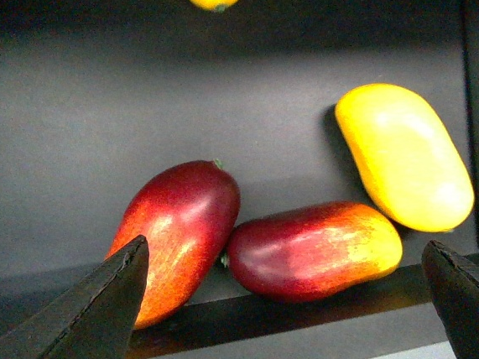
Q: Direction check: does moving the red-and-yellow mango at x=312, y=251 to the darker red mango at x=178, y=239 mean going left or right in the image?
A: left
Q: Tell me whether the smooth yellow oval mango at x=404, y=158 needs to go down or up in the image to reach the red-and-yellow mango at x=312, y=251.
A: down
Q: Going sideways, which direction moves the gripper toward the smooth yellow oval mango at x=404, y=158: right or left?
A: right
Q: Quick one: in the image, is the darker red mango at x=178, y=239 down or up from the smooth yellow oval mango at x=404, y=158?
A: down
